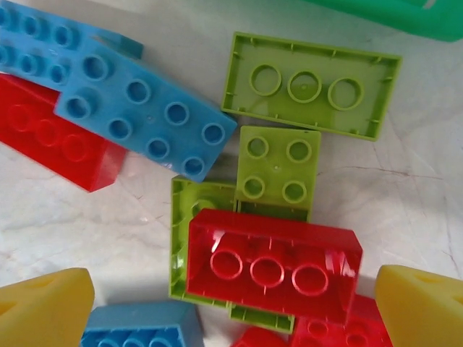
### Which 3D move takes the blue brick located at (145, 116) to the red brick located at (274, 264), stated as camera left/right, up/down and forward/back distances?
5.0 cm right, then 5.8 cm down, then 0.0 cm back.

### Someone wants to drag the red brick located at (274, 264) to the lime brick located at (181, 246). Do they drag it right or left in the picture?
Left.

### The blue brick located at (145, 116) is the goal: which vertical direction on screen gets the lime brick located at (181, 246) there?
Up.

